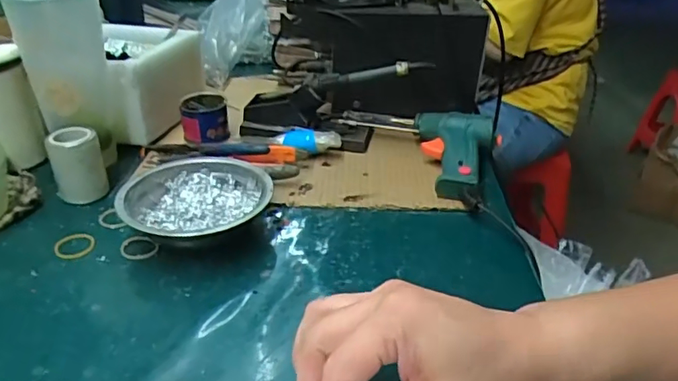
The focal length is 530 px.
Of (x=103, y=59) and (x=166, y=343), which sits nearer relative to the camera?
(x=166, y=343)

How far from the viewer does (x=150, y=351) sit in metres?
0.351

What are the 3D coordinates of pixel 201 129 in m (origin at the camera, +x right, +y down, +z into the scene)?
(-0.154, -0.069, 0.597)

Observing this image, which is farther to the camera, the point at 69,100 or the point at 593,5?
the point at 593,5

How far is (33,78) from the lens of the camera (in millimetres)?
501

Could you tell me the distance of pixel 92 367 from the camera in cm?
33.5

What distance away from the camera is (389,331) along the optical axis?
24.9 cm

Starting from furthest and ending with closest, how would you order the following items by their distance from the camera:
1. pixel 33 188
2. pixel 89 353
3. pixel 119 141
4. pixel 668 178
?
1. pixel 668 178
2. pixel 119 141
3. pixel 33 188
4. pixel 89 353

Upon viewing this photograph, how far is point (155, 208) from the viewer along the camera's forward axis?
0.477 meters

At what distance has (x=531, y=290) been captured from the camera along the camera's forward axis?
1.346 ft

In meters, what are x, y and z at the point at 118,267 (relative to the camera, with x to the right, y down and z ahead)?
(-0.177, 0.062, 0.427)

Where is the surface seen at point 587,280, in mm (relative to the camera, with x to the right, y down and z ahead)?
(328, 120, 703)

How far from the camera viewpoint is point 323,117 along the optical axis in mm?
643

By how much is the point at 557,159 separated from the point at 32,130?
1.139 metres

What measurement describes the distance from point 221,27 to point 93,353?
0.583m

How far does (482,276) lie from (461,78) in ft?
0.974

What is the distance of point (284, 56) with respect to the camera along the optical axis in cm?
75.0

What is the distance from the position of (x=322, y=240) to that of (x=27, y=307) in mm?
229

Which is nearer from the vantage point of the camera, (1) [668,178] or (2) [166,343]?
(2) [166,343]

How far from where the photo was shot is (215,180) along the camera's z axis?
1.658 feet

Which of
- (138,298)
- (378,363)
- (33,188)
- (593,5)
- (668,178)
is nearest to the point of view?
(378,363)

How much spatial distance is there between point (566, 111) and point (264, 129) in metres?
0.880

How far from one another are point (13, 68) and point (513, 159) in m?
1.003
